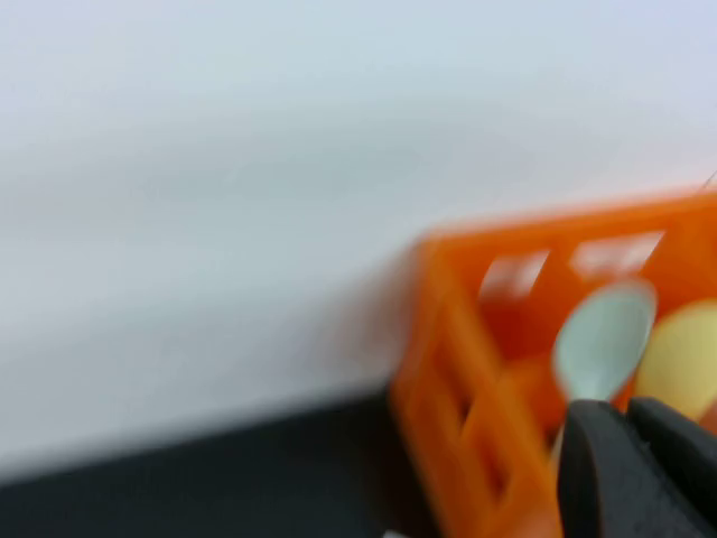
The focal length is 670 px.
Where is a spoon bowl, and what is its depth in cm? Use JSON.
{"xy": [605, 337], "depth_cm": 26.1}
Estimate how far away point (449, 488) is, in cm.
35.4
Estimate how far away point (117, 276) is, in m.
0.273
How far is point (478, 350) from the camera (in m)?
0.285
